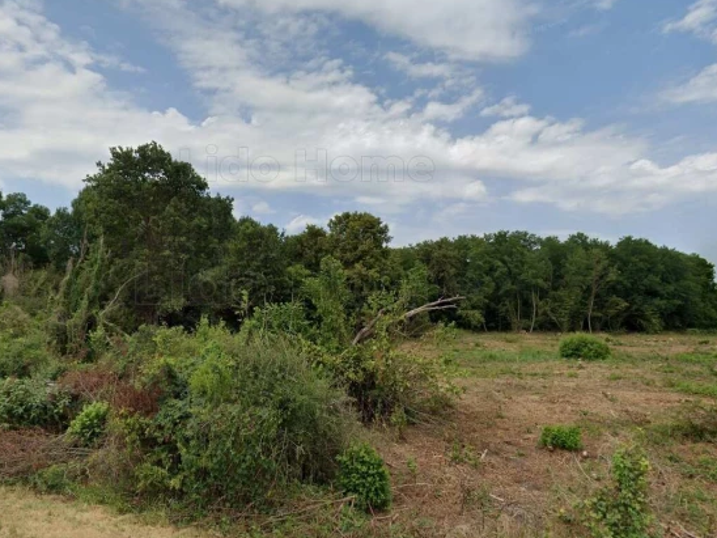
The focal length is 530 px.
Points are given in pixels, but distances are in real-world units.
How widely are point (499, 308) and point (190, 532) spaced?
43.7 meters

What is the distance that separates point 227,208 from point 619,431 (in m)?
23.9

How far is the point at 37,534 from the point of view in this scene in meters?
4.44

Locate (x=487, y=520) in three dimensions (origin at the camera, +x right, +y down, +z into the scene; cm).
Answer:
(128, 255, 545)

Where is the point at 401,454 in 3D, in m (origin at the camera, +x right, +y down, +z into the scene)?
(0.60, 2.78, 7.91)

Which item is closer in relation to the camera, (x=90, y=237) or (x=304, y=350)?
(x=304, y=350)

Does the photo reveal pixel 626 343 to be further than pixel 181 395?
Yes

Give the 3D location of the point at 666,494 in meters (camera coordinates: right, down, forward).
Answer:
(3.33, 2.47, 6.09)

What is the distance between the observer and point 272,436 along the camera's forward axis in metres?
5.65

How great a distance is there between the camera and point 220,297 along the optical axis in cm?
2706

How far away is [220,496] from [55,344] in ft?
31.3

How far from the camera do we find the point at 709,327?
49863 millimetres

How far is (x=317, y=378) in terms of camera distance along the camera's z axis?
267 inches

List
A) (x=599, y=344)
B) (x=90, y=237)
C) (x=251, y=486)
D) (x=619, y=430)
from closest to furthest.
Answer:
(x=251, y=486) → (x=619, y=430) → (x=599, y=344) → (x=90, y=237)

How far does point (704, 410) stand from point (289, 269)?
22507 millimetres

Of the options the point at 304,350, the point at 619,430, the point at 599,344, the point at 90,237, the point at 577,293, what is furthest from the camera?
the point at 577,293

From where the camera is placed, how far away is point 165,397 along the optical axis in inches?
255

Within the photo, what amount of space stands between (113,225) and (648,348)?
28.0 metres

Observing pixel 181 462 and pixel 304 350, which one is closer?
pixel 181 462

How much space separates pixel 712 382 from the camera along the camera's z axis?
16.1 meters

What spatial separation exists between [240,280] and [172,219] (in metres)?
5.24

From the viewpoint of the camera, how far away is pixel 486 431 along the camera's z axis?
9.55 metres

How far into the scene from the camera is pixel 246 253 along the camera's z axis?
29.1m
